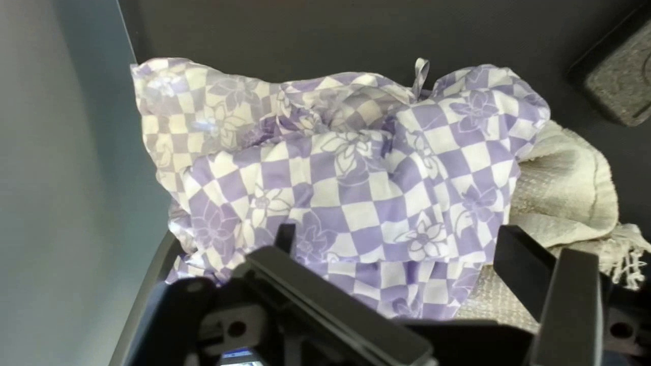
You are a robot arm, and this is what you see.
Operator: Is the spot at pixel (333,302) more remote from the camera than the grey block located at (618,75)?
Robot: No.
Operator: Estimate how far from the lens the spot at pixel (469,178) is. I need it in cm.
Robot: 19.3 centimetres.
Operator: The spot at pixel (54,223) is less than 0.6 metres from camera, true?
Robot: Yes.
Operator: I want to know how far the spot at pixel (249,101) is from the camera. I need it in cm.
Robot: 24.3 centimetres.
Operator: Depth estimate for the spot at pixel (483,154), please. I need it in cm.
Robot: 19.5 centimetres.
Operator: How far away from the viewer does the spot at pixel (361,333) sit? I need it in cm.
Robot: 8.0 centimetres.
